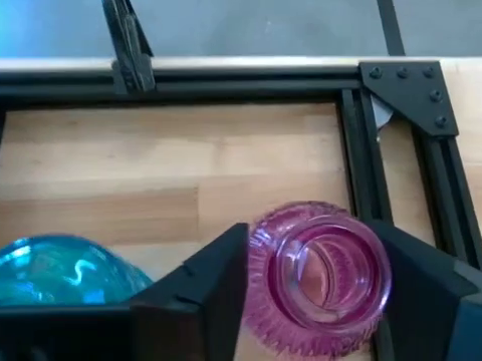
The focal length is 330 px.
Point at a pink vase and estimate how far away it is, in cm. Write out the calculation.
Location: (317, 262)
Edge pixels: (248, 274), (389, 285)
Size in pixels = √((389 − 248)² + (285 − 274)²) = 141 px
Real size ≈ 3.8 cm
Depth = focal length × real size / size in pixels = 330 × 3.8 / 141 = 8.9 cm
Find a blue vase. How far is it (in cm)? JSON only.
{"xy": [49, 270], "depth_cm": 12.2}
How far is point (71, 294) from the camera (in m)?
0.115
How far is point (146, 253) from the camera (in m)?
0.201
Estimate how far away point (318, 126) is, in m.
0.233
